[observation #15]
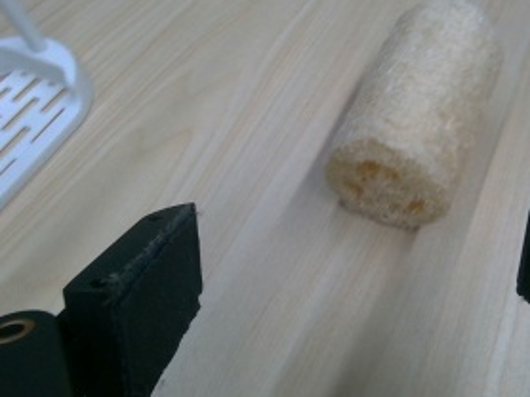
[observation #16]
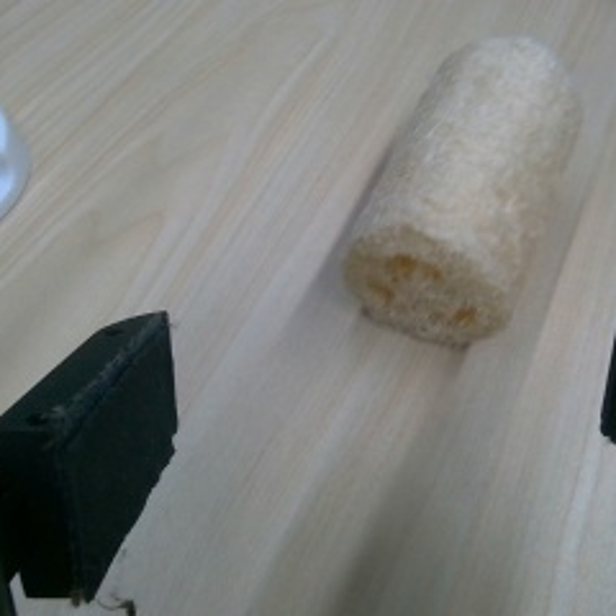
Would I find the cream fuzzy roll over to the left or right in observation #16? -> Right.
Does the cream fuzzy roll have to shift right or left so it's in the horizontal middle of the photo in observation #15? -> Left.
